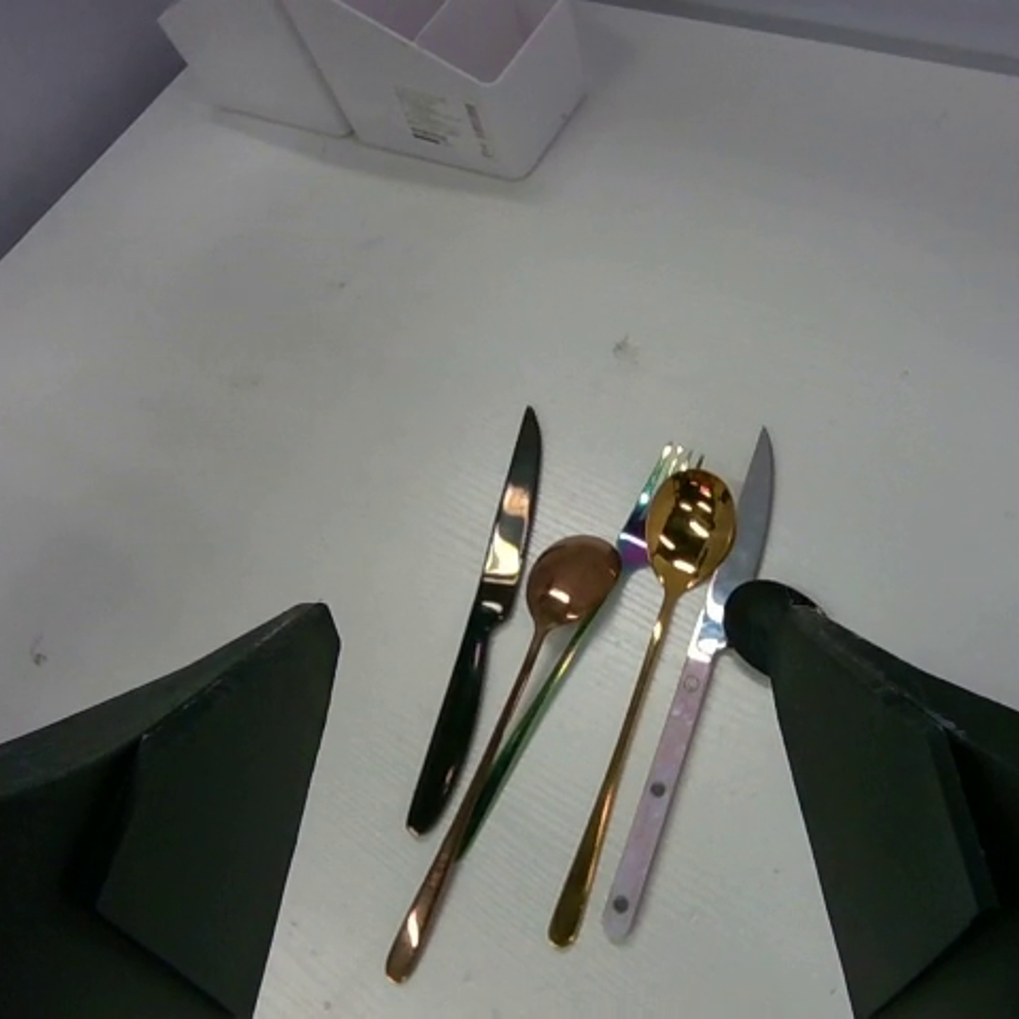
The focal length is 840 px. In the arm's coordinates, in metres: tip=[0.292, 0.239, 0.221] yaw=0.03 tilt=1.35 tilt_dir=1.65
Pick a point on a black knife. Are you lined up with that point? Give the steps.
Black knife: at (487, 606)
Going straight down, the gripper lands at: (670, 806)
Error right in the image ≈ -0.080 m
Error up in the image ≈ 0.092 m
Image right, in the arm's axes = (cos(yaw), sin(yaw)) = (cos(0.03), sin(0.03)) = (1.000, 0.030)
Image up, in the arm's axes = (-sin(yaw), cos(yaw)) = (-0.030, 1.000)
Move = error right · image right + error up · image up = -0.080 · (1.000, 0.030) + 0.092 · (-0.030, 1.000) = (-0.083, 0.090) m
Goal = tip + move = (0.292, 0.239) + (-0.083, 0.090) = (0.209, 0.329) m
Length of the move = √((-0.083)² + 0.090²) = 0.122 m
Lined up (within 0.02 m)? 0.122 ≥ 0.02, so no
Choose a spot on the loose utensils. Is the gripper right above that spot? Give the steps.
Loose utensils: at (686, 529)
Going straight down, the gripper lands at: (670, 806)
Error right in the image ≈ 0.016 m
Error up in the image ≈ 0.115 m
Image right, in the arm's axes = (cos(yaw), sin(yaw)) = (cos(0.03), sin(0.03)) = (1.000, 0.030)
Image up, in the arm's axes = (-sin(yaw), cos(yaw)) = (-0.030, 1.000)
Move = error right · image right + error up · image up = 0.016 · (1.000, 0.030) + 0.115 · (-0.030, 1.000) = (0.013, 0.115) m
Goal = tip + move = (0.292, 0.239) + (0.013, 0.115) = (0.305, 0.354) m
Length of the move = √(0.013² + 0.115²) = 0.116 m
Lined up (within 0.02 m)? 0.116 ≥ 0.02, so no
